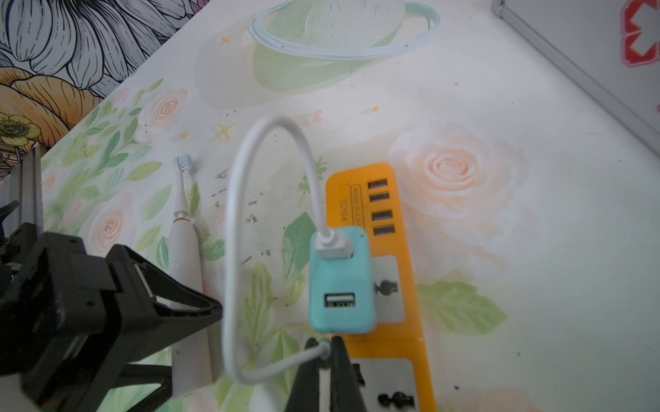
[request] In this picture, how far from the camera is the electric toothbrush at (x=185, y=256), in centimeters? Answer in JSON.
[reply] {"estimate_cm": 20.4}
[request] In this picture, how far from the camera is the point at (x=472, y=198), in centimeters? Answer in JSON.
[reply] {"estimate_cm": 16.2}
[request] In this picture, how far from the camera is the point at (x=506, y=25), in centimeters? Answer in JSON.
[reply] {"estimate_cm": 20.8}
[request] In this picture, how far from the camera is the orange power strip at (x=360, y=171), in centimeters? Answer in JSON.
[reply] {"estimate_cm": 16.3}
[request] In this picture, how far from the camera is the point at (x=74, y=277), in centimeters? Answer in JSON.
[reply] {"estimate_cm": 10.2}
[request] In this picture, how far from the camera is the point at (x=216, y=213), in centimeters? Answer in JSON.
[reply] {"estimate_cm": 23.1}
